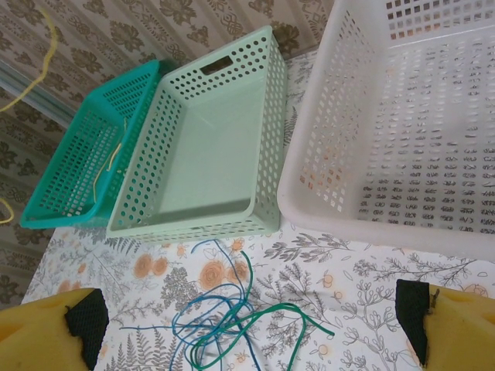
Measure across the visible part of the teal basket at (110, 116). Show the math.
True span ~ 35.4 cm
Opposite edges: (60, 226), (146, 63)
Span in the image = sqrt((146 - 60)**2 + (226 - 63)**2) = 184 px
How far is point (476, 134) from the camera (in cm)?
31.4
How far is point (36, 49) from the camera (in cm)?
66.5
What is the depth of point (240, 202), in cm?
44.3
